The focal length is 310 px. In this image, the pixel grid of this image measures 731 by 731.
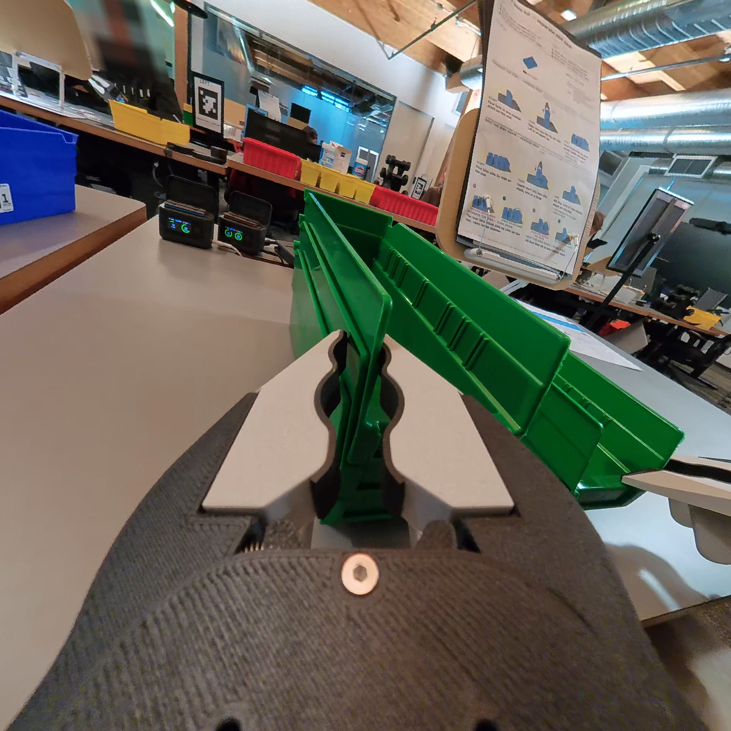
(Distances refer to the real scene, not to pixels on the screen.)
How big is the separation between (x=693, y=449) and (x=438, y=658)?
66.0cm

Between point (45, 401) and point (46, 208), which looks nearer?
point (45, 401)

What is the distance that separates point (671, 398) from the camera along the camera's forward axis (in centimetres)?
65.4

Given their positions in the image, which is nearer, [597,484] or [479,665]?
[479,665]

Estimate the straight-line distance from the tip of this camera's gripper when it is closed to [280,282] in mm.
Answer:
402

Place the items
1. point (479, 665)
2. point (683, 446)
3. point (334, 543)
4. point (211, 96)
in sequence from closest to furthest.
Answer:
1. point (479, 665)
2. point (334, 543)
3. point (683, 446)
4. point (211, 96)

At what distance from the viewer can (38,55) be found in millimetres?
1200

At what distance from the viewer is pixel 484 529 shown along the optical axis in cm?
6.1

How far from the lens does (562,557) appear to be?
0.056 m

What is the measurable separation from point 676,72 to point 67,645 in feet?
22.969

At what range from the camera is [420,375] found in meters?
0.104

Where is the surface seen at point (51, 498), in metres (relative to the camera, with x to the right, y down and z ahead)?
(-0.165, 0.070, 0.161)

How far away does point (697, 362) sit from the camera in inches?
123.22

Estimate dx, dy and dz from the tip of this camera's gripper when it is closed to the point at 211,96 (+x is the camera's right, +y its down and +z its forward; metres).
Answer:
(-1.042, -1.801, 1.917)

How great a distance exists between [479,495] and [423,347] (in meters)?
0.196

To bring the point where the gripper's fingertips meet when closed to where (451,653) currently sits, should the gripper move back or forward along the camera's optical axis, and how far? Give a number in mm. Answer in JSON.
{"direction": "back", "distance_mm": 110}

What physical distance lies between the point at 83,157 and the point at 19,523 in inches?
79.43

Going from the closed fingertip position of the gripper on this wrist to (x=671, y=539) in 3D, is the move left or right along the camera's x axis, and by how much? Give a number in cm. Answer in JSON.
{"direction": "right", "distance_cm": 28.6}

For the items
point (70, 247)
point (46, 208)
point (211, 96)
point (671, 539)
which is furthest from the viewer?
point (211, 96)

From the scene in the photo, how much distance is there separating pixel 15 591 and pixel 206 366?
18.1cm

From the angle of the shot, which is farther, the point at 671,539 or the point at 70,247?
the point at 70,247

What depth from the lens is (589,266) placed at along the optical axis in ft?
8.961

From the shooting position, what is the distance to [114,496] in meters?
0.172

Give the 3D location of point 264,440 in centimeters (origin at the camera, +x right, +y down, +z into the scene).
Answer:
(-2.6, 1.9, 7.9)

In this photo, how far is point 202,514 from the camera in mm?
63

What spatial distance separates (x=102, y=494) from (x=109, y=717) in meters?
0.178

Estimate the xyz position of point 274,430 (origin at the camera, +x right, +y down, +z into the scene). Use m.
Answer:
(-0.024, 0.017, 0.082)
